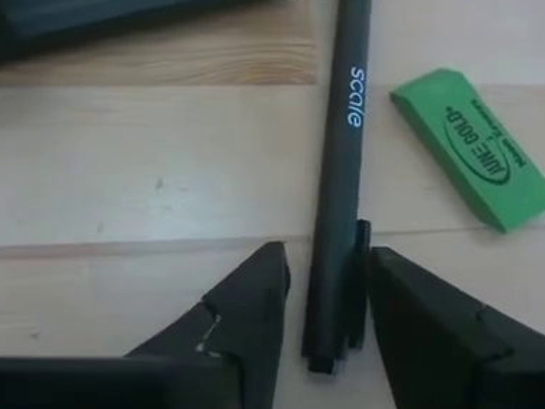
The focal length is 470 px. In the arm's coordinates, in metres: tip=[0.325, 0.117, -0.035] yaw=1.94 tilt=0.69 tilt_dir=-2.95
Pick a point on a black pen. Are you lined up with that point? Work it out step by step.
Black pen: at (345, 93)
Going straight down, the gripper lands at: (325, 261)
Error right in the image ≈ 0.002 m
Error up in the image ≈ 0.035 m
Image right, in the arm's axes = (cos(yaw), sin(yaw)) = (cos(1.94), sin(1.94)) = (-0.361, 0.933)
Image up, in the arm's axes = (-sin(yaw), cos(yaw)) = (-0.933, -0.361)
Move = error right × image right + error up × image up = 0.002 × (-0.361, 0.933) + 0.035 × (-0.933, -0.361) = (-0.033, -0.011) m
New position = tip + move = (0.325, 0.117) + (-0.033, -0.011) = (0.292, 0.106) m
Distance to move = √((-0.033)² + (-0.011)²) = 0.035 m
Lined up (within 0.02 m)? 0.035 ≥ 0.02, so no
